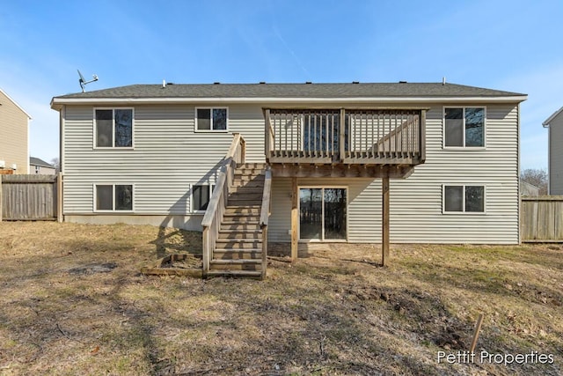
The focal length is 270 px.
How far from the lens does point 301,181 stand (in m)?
9.32

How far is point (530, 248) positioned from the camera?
8.80 m

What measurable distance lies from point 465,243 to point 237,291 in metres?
8.39

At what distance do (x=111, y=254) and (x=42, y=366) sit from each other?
16.9 feet

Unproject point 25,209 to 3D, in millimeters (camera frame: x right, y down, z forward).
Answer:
(-9142, 755, 9656)

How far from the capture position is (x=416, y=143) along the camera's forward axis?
21.3 feet

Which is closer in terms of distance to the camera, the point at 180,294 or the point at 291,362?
the point at 291,362

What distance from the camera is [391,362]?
9.50 feet

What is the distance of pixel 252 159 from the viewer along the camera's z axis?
9773 millimetres

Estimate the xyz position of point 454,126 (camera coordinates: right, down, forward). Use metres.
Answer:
(5.94, -2.12, 9.28)

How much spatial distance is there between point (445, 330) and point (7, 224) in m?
13.0

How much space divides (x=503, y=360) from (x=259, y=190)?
18.5 feet

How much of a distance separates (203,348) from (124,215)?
27.1ft

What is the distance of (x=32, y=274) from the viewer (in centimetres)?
560

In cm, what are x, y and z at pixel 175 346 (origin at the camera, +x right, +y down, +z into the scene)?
(-120, 180, 307)

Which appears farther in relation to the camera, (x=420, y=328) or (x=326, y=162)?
(x=326, y=162)

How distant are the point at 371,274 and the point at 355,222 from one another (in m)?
3.50

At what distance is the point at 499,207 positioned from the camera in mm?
9273

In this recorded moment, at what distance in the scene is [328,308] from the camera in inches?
164

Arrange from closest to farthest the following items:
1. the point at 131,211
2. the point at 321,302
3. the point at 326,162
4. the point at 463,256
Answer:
the point at 321,302, the point at 326,162, the point at 463,256, the point at 131,211

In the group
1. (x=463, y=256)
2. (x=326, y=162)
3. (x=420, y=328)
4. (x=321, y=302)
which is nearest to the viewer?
(x=420, y=328)

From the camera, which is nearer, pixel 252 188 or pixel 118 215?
pixel 252 188

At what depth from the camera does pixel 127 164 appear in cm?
977
